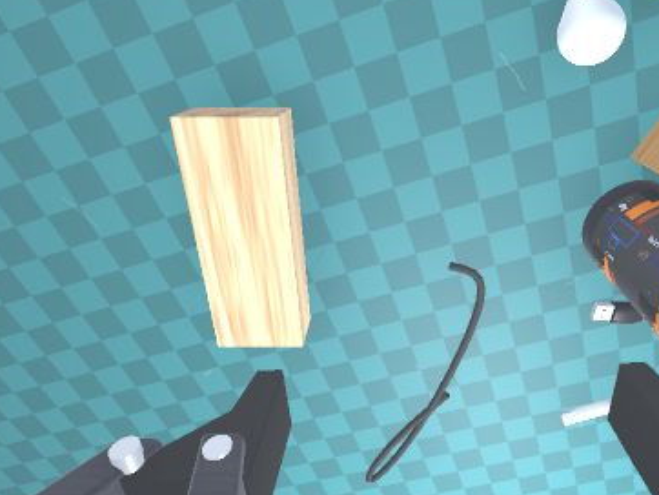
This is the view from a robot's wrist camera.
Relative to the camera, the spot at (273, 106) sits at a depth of 0.252 meters.
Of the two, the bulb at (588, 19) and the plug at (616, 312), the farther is the plug.
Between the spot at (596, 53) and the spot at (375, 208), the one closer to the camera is the spot at (596, 53).
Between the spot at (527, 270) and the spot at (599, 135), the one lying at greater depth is the spot at (527, 270).
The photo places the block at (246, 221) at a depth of 0.254 meters.
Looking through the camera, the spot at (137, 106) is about 0.264 meters away.
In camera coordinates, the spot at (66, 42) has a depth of 0.253 meters.
